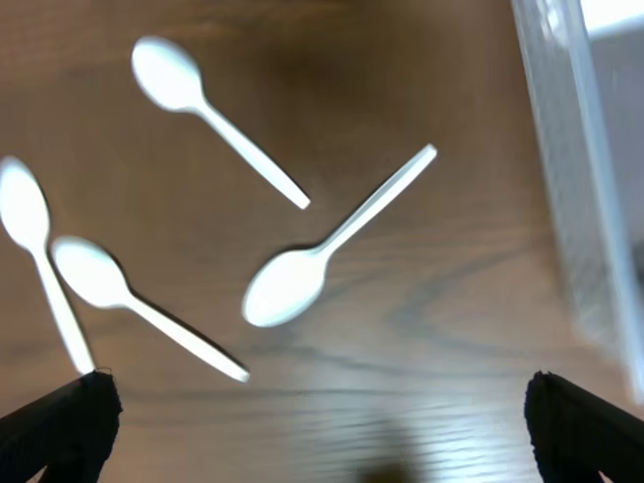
The point at (x=211, y=279): more than 20 in from the lens or not?
=> No.
Based on this photo, what's the distance between the point at (x=59, y=40) and the point at (x=620, y=218)? Measure in inches.
=> 16.1 in.
How far from the camera would you say the point at (x=59, y=40) is? Measure in inches.
=> 12.4 in.
Which of the point at (x=325, y=173) and the point at (x=58, y=434) is the camera farther from?
=> The point at (x=325, y=173).
what is distance of the point at (x=173, y=231) to the camera
Measure in inches.
=> 12.3 in.
Estimate how far from the lens the point at (x=294, y=99) is. Measure in inches.
=> 11.8 in.
Estimate depth: the point at (x=620, y=218). Measure in inches.
=> 11.1 in.
How distant is the point at (x=325, y=173) from the point at (x=211, y=279)? Measure in inches.
=> 4.3 in.
